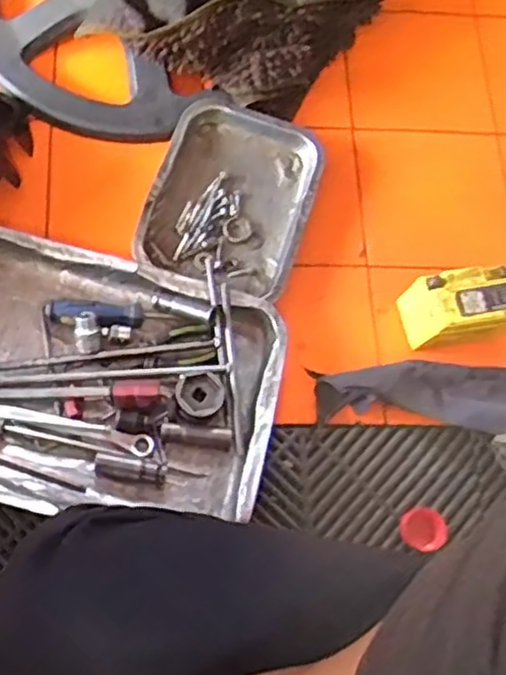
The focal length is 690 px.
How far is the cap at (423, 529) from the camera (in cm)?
75.9
